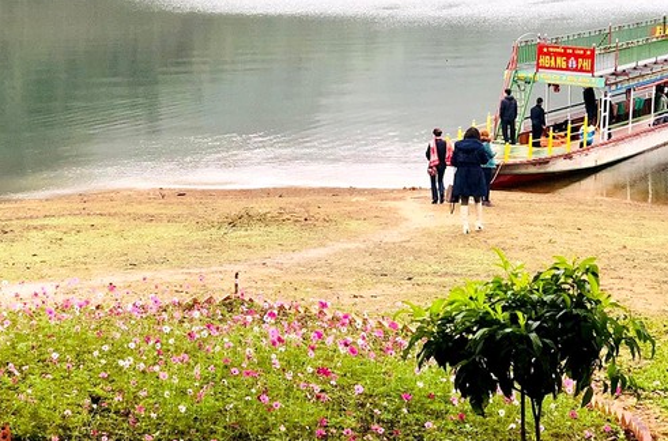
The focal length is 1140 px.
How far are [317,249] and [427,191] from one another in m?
9.34

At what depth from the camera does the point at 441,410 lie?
27.0 ft

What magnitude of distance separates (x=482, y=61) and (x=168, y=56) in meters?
13.6

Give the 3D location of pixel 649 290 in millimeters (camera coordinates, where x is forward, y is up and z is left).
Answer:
(13807, -862, -3870)

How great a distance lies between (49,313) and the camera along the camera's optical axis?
1040cm

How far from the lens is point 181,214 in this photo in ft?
68.6

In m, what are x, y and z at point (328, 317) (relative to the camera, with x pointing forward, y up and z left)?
(10.89, -0.92, 0.05)

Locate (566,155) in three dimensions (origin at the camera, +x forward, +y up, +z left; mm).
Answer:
(27637, 1581, -5691)

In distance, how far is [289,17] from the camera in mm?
65958

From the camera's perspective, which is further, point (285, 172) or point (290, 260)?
point (285, 172)

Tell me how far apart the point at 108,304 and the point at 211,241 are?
18.9ft

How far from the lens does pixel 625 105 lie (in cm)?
3362

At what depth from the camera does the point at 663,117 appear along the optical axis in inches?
1305

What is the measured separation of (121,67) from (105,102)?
24.5ft

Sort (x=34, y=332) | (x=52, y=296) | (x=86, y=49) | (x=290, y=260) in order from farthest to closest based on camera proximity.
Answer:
1. (x=86, y=49)
2. (x=290, y=260)
3. (x=52, y=296)
4. (x=34, y=332)

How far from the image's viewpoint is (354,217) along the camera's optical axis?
1943cm

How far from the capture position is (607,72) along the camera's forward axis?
3076 cm

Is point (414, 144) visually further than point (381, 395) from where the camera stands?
Yes

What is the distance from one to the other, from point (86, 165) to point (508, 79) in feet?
37.4

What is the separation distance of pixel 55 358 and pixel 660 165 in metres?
24.3

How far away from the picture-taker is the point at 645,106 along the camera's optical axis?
34191mm

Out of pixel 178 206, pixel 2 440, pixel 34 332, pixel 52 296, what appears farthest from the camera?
pixel 178 206

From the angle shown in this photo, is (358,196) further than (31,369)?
Yes
